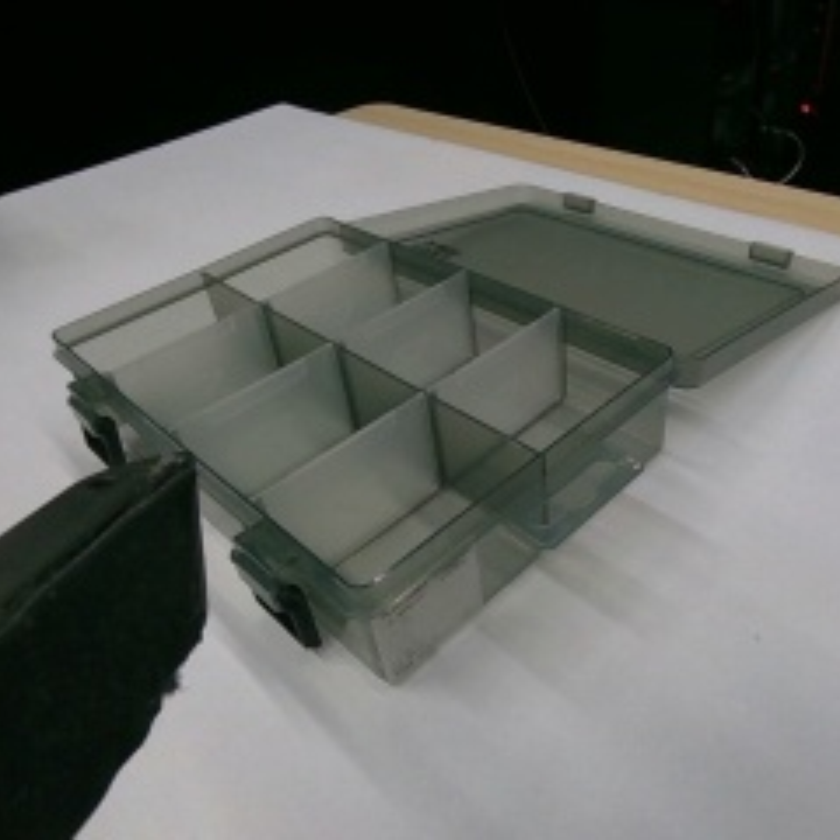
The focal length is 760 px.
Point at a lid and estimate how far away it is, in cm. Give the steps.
Location: (680, 285)
Endpoints: (355, 221), (786, 330)
Apparent size = √((786 - 355)² + (330 - 221)²) = 445 px
Real size ≈ 20.7 cm
Distance = focal length × real size / apparent size = 760 × 20.7 / 445 = 35.4 cm
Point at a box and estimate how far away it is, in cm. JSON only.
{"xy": [477, 306], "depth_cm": 30.6}
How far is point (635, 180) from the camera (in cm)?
49.0
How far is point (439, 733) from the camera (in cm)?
19.2
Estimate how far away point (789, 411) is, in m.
0.280
